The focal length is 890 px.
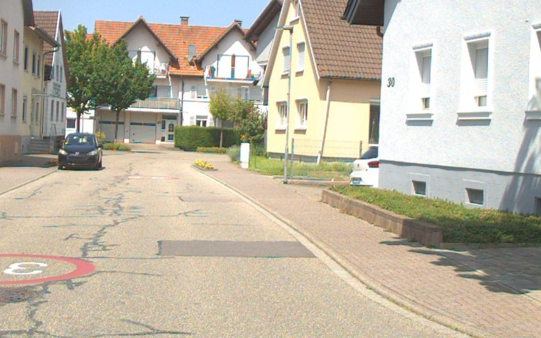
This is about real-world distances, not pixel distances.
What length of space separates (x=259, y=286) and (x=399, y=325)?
2.12 m

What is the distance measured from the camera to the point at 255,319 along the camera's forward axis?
762 cm

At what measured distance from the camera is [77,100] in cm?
6604

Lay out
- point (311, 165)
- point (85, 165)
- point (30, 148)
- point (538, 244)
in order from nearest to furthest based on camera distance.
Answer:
1. point (538, 244)
2. point (85, 165)
3. point (311, 165)
4. point (30, 148)

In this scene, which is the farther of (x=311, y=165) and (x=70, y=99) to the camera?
(x=70, y=99)

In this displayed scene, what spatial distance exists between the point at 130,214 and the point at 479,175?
674 centimetres

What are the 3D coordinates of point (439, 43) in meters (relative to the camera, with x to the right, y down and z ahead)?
(3.55, -2.52, 19.01)

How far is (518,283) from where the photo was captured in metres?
9.58

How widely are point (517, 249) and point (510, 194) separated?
4.31 metres

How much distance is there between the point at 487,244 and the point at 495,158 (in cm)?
448

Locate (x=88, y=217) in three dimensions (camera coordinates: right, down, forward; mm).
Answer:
(-3320, 855, 16004)

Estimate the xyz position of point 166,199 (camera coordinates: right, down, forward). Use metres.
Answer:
(-2.44, 0.69, 20.67)

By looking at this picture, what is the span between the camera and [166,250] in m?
11.8

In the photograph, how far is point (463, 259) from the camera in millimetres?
11472

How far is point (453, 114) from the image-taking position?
1849 centimetres

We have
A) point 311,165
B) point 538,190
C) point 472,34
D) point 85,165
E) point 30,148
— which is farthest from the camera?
point 30,148

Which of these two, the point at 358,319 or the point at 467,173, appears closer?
the point at 358,319

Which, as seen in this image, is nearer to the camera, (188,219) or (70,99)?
(188,219)

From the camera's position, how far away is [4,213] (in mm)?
16728

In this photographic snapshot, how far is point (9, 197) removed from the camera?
66.9 ft

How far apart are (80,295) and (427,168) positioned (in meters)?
12.3

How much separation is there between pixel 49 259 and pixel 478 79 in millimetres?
10295

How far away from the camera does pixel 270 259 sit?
11350 millimetres
